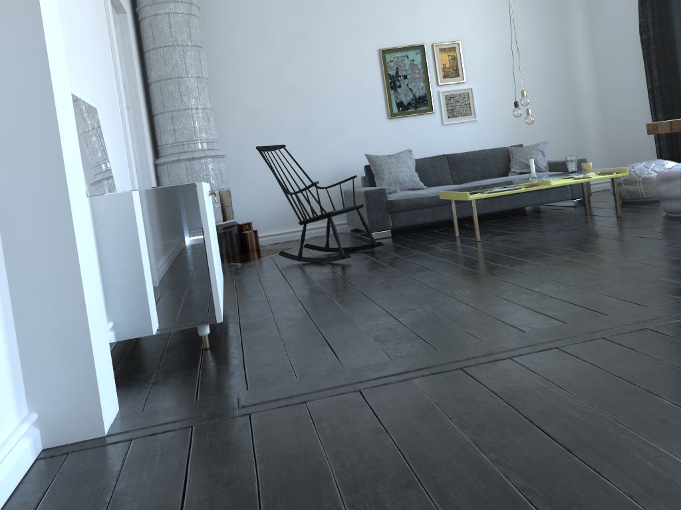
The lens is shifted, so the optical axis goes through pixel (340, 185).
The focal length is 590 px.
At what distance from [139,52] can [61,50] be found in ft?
14.3

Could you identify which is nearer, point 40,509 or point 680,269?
point 40,509

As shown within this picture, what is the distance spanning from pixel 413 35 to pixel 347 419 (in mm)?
5790

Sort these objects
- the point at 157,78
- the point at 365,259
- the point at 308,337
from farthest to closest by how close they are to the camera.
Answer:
the point at 157,78
the point at 365,259
the point at 308,337

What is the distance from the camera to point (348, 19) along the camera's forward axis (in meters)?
6.69

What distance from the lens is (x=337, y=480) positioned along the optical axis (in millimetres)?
1322

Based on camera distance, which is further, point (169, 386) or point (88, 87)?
point (88, 87)

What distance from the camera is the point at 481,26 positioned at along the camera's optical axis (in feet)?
23.0

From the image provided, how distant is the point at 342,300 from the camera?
10.4ft

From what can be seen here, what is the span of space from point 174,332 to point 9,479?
1.50 metres

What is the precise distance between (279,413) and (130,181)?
2879 millimetres

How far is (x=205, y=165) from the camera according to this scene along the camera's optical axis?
5.75m

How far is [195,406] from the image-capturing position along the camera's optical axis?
1892 millimetres

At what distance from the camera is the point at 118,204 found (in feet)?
8.00

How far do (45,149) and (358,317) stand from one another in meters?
1.58

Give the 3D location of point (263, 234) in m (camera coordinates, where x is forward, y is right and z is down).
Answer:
(6.48, -0.85, 0.55)

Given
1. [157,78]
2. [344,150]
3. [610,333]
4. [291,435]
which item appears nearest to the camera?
[291,435]

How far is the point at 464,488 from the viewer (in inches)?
48.1

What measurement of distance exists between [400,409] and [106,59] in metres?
3.22

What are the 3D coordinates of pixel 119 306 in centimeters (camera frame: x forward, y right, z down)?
(244, -92, 51)

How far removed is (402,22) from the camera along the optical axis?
22.4 ft

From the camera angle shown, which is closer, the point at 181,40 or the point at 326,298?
the point at 326,298

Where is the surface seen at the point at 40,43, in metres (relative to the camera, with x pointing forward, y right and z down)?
(1.72, -0.88, -0.42)
